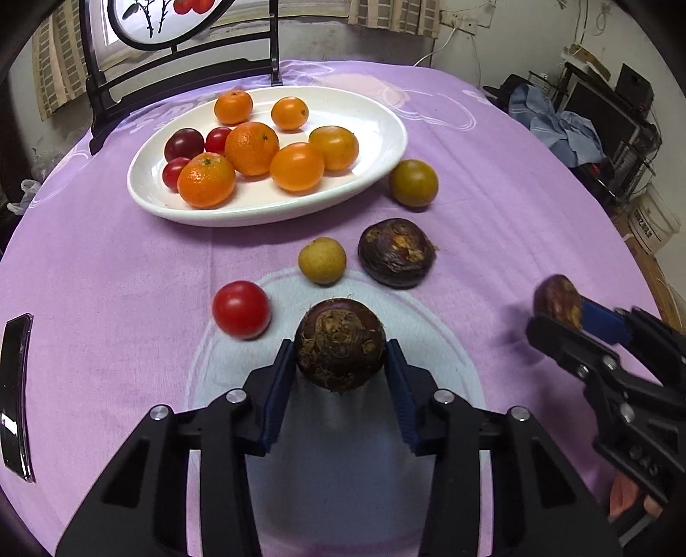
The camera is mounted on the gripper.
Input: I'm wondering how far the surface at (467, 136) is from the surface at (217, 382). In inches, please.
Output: Close to 14.2 inches.
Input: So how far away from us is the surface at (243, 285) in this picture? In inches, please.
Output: Around 4.8 inches.
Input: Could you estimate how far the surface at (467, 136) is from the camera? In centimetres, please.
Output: Roughly 27.2 centimetres from the viewpoint.
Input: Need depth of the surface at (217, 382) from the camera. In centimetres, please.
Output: The surface at (217, 382) sits about 11.8 centimetres away.
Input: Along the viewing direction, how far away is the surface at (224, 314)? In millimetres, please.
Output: Approximately 114 millimetres.
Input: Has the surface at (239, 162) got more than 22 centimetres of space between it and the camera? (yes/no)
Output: No
